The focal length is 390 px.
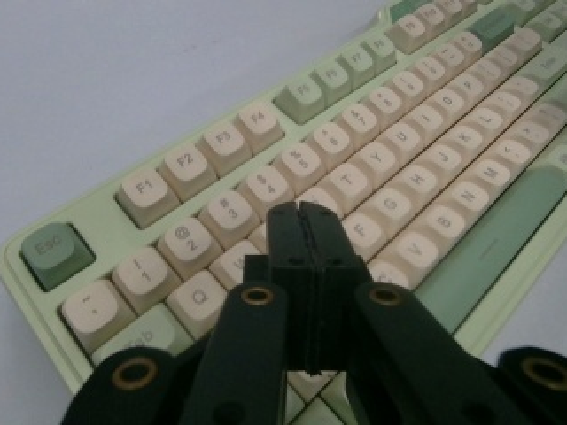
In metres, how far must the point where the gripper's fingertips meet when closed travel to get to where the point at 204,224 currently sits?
0.043

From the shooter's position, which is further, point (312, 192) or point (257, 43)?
point (257, 43)

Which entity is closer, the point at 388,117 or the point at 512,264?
the point at 512,264

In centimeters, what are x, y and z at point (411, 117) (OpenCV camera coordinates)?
(6.0, -4.4, 18.4)

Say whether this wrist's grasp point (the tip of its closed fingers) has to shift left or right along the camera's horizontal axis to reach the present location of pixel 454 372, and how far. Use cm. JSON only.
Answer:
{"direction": "right", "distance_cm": 2.1}

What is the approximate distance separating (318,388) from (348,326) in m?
0.048

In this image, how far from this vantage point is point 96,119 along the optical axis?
0.209m

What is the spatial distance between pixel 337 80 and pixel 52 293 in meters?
0.151

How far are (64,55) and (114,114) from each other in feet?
0.224

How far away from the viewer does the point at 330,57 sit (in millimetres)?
197

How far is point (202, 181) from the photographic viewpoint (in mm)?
151

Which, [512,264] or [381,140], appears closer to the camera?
[512,264]

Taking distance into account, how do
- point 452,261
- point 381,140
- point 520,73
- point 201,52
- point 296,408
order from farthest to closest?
point 201,52 → point 520,73 → point 381,140 → point 452,261 → point 296,408

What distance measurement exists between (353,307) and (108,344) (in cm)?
8.5

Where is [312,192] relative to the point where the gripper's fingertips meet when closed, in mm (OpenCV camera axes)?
(10, -16, 41)

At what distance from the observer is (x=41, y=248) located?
0.122 metres

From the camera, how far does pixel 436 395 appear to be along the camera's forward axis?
0.156 feet

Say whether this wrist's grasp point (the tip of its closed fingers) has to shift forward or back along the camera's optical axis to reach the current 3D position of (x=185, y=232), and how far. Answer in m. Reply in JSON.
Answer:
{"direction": "forward", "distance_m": 0.021}

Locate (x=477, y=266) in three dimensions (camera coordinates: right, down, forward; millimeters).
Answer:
(71, 20, 147)

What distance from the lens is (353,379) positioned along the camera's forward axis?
0.237ft

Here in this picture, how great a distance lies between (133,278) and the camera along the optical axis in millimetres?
124

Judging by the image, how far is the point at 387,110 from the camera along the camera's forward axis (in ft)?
0.598

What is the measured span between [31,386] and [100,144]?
121mm

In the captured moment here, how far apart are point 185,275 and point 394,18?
0.198m

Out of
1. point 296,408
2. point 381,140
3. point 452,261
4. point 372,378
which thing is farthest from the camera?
point 381,140

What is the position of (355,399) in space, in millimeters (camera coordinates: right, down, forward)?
(13, 34, 71)

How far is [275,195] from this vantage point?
15.0 cm
